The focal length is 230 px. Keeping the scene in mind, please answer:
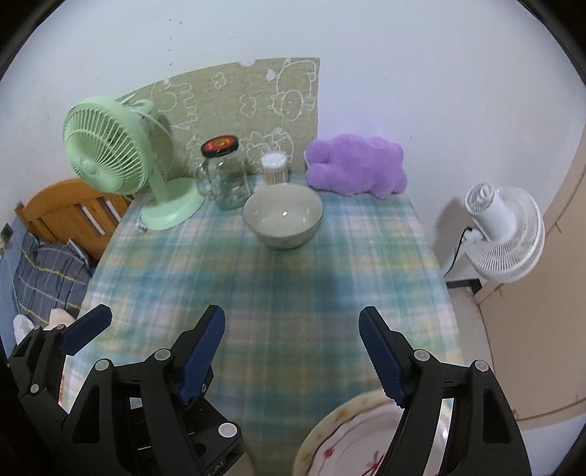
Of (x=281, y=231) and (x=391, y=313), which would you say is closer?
(x=391, y=313)

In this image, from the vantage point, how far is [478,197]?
397 millimetres

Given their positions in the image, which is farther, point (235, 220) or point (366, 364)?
point (235, 220)

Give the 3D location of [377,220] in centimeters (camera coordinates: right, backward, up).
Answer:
(17.0, -42.2, 5.9)

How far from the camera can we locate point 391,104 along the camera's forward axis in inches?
14.89

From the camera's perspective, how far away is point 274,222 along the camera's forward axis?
1.296ft

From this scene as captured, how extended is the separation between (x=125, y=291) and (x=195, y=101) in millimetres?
413

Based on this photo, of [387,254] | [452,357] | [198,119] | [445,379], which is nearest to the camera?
[445,379]

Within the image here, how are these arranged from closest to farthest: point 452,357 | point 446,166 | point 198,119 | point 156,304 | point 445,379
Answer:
point 445,379, point 452,357, point 156,304, point 198,119, point 446,166

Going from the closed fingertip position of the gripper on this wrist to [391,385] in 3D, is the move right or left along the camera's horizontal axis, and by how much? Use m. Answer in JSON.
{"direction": "right", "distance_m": 0.038}

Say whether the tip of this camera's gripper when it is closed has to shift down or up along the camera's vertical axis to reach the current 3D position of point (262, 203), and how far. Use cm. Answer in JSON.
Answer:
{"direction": "up", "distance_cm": 11.8}

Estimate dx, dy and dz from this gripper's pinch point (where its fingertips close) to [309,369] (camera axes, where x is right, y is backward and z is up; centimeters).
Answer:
(2.2, -13.5, -11.9)

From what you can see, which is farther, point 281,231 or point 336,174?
point 336,174

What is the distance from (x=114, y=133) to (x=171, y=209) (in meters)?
0.234

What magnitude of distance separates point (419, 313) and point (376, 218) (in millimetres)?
207

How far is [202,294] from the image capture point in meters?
0.336

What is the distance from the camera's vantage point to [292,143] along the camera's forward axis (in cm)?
47.2

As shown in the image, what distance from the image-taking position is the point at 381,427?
0.185 m

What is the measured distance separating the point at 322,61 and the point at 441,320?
1.669 feet

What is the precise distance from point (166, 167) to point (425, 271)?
0.633m

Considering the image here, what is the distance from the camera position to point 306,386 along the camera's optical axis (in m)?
0.250

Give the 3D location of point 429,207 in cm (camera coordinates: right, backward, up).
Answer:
(43.3, -60.7, 13.6)

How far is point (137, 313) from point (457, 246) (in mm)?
763

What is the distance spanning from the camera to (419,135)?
427 mm

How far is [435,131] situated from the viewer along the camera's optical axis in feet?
1.348

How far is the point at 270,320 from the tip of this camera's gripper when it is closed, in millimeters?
193

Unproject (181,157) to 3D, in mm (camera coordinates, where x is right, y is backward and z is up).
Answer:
(-275, -485, 235)
